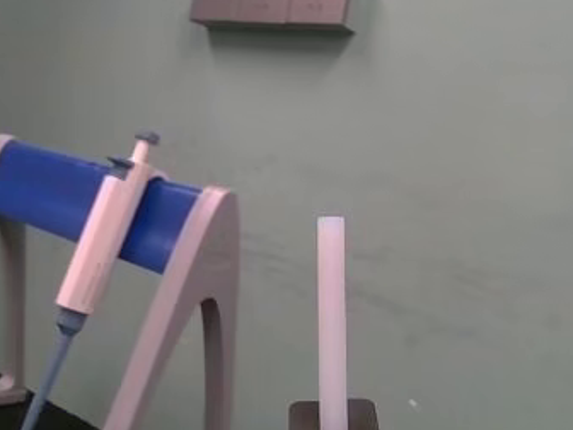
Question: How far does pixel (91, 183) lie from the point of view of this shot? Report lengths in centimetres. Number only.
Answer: 56.6

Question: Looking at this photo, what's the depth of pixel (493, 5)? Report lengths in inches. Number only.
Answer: 29.6

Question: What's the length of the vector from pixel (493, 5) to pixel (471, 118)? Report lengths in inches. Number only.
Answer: 5.2

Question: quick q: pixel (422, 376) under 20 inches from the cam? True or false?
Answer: false

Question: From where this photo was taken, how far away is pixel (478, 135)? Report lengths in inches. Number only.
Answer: 29.8

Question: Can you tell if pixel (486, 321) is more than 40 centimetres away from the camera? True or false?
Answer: true

